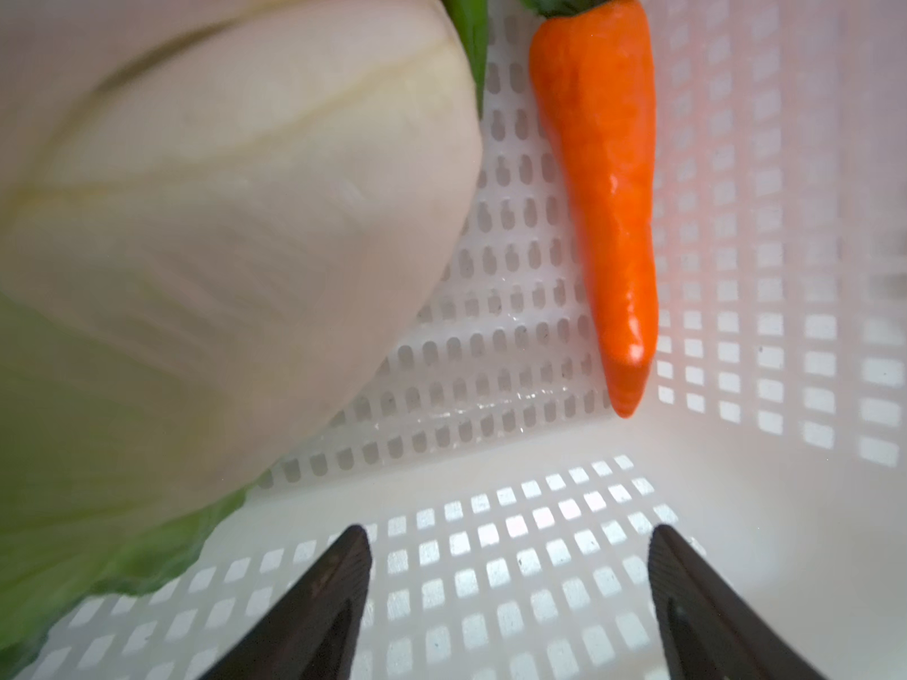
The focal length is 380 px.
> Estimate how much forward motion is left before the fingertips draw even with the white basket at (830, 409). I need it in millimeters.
Around 34 millimeters
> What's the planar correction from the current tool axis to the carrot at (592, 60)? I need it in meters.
0.030 meters to the right, 0.108 meters up
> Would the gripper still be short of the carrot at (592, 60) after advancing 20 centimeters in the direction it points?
Nope
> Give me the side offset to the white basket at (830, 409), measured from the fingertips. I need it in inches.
4.0 inches to the right
